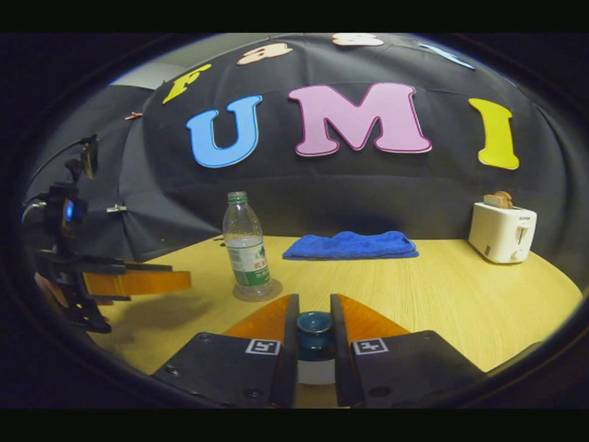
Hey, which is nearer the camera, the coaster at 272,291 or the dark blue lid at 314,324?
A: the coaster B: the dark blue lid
B

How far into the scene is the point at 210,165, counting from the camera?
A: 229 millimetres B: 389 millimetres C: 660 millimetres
C

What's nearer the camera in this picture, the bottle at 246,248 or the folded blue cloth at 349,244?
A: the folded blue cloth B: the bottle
B

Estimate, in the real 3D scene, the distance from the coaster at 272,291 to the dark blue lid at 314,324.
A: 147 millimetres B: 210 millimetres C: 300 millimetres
C

